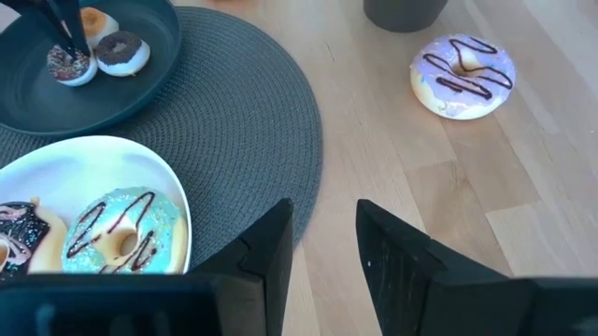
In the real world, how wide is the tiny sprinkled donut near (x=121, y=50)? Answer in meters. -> 0.051 m
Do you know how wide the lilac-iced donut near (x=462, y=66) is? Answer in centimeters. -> 8.1 cm
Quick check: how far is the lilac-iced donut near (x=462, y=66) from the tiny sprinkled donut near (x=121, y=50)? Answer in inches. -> 12.5 in
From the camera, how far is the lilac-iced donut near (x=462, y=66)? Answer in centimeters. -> 25.9 cm
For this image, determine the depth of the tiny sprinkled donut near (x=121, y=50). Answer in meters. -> 0.296 m
